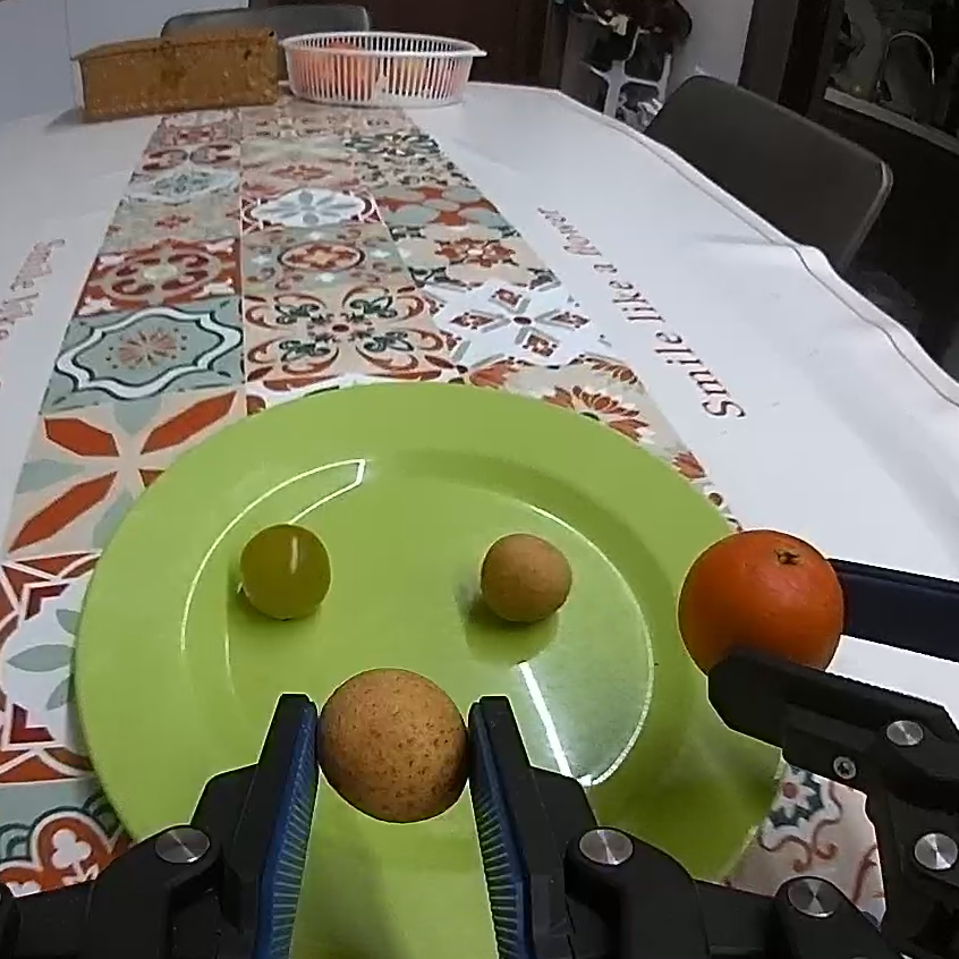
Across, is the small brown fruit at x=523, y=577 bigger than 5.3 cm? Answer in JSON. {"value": false}
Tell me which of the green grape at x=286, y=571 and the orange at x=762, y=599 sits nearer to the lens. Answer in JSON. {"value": "orange"}
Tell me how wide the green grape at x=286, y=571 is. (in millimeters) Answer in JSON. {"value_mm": 28}
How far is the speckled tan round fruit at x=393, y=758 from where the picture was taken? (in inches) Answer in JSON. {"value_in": 4.1}
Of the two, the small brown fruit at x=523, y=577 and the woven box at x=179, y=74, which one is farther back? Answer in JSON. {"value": "woven box"}
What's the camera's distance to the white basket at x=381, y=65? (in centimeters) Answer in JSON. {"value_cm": 70.8}
